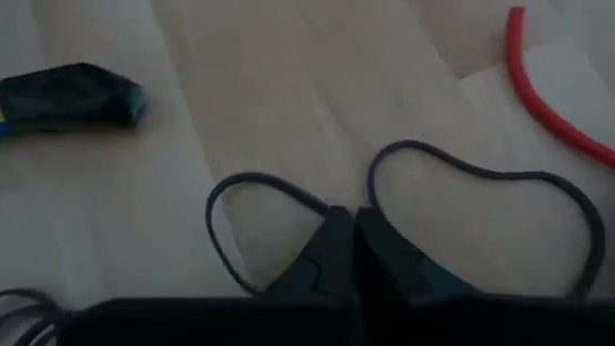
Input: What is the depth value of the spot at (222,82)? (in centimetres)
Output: approx. 11.2 cm
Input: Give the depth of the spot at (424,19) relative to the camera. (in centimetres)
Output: approx. 11.5 cm
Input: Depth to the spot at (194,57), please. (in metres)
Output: approx. 0.114 m
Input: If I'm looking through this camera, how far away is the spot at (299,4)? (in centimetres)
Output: approx. 11.8 cm
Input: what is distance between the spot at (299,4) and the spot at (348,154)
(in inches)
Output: approx. 2.1 in
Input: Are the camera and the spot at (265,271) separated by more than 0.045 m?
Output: yes
